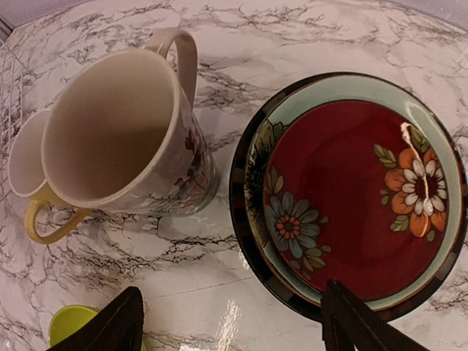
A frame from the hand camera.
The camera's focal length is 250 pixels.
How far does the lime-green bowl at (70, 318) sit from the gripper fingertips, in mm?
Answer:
210 millimetres.
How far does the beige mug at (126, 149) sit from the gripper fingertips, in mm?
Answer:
154 millimetres.
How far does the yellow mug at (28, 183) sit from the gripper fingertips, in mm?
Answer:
214 millimetres.
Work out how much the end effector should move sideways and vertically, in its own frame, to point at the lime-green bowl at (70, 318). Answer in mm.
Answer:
160 millimetres to the left, 128 millimetres down.
